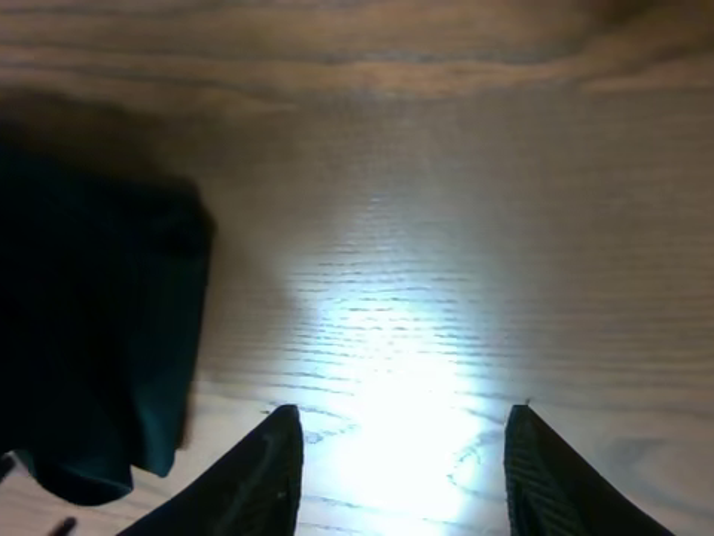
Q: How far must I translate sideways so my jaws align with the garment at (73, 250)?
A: 171 mm to the left.
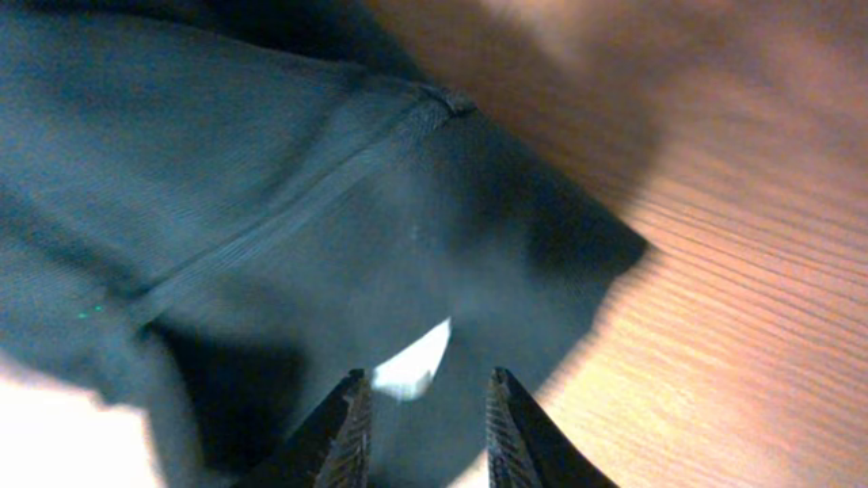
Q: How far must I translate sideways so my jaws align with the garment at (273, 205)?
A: 56 mm to the left.
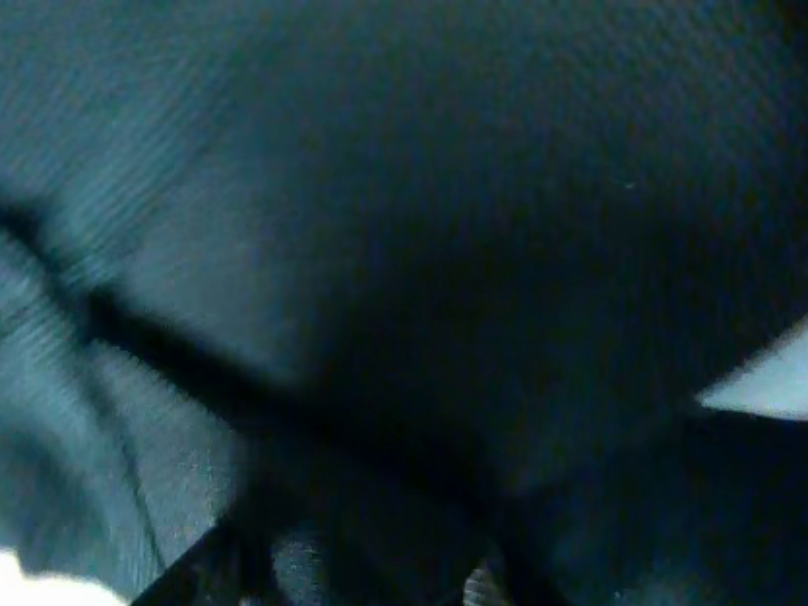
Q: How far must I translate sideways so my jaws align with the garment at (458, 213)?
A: 15 mm to the right.
